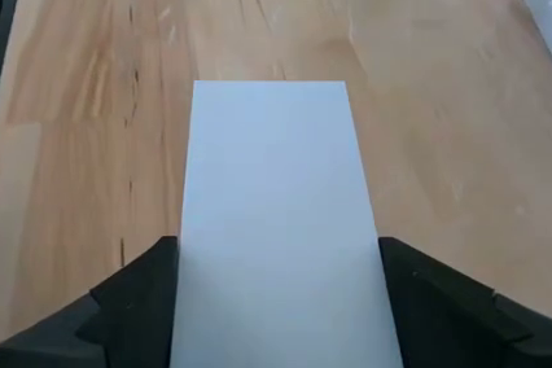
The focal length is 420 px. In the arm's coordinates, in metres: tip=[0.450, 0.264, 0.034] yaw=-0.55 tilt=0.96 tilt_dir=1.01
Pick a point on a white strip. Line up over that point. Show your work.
White strip: pixel (287, 356)
Where the gripper would land: (284, 260)
Error right in the image ≈ -0.001 m
Error up in the image ≈ -0.027 m
Image right, in the arm's axes = (cos(yaw), sin(yaw)) = (cos(-0.55), sin(-0.55)) = (0.853, -0.523)
Image up, in the arm's axes = (-sin(yaw), cos(yaw)) = (0.523, 0.853)
Move = error right × image right + error up × image up = -0.001 × (0.853, -0.523) + (-0.027) × (0.523, 0.853) = (-0.015, -0.023) m
Goal = tip + move = (0.450, 0.264) + (-0.015, -0.023) = (0.435, 0.241) m
Distance to move = √((-0.015)² + (-0.023)²) = 0.027 m
Lined up before moving (within 0.02 m)? 0.027 ≥ 0.02, so no
